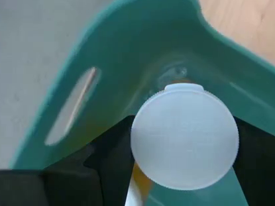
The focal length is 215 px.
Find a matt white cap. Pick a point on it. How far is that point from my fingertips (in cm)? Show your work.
Where the fingertips would meet: pixel (182, 126), depth ≈ 11.0 cm
Matt white cap: pixel (184, 136), depth ≈ 8.5 cm
Ahead = object depth − fingertip depth = 8.5 − 11.0 = -2.5 cm
Right of the fingertips ≈ -0.1 cm
Down from the fingertips ≈ 0.0 cm
Total distance = √(ahead² + right² + down²) = √((-2.5)² + (-0.1)² + 0.0²) = 2.5 cm
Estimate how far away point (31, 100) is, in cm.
114.9
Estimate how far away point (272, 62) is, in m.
0.142
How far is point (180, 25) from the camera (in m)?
0.102
